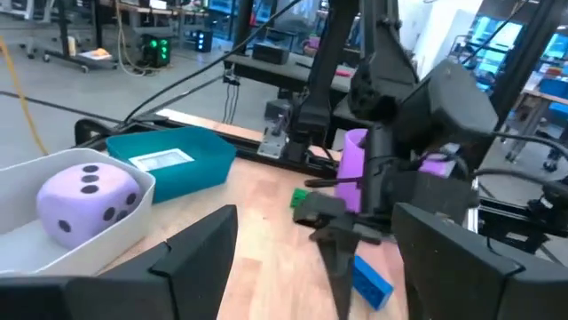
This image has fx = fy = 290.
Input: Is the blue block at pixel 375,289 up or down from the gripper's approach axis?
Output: down
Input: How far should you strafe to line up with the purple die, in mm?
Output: left: 225
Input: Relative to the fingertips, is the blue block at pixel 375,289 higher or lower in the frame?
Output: lower
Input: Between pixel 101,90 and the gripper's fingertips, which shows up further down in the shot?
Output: the gripper's fingertips
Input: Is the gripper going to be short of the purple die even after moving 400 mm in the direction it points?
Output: no
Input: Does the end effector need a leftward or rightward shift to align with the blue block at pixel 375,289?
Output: right
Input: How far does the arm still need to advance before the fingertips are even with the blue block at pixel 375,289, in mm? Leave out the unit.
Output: 185
